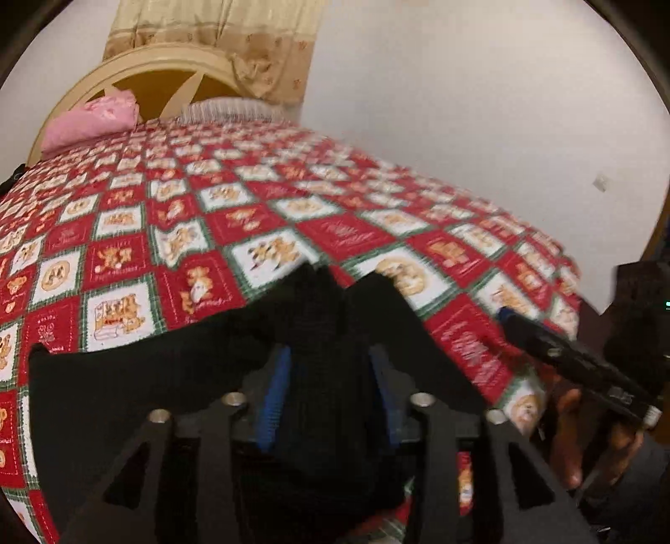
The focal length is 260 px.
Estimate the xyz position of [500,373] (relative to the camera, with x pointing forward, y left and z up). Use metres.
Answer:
(0.171, -0.145, -0.073)

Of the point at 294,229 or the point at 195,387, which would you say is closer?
the point at 195,387

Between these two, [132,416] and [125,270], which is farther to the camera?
[125,270]

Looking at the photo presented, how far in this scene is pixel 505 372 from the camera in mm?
171

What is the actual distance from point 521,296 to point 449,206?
0.277m

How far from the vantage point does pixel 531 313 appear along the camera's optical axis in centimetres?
22.1

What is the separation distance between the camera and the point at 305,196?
38.2cm

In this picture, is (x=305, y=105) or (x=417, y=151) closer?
(x=417, y=151)

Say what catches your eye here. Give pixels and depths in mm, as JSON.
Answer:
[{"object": "bed", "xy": [293, 188], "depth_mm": 400}, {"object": "black pants", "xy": [126, 401], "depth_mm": 103}]

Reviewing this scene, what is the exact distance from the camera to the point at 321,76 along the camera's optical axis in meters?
1.290

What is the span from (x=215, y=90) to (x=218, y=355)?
1.581 meters

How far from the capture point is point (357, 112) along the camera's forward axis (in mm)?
1301

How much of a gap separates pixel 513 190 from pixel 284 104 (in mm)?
1413

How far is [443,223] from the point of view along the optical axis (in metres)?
0.350

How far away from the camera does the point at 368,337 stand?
0.167 metres

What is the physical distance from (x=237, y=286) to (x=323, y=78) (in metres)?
1.760

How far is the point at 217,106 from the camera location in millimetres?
974

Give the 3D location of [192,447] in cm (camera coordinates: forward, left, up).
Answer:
(5.9, 4.1, -4.9)
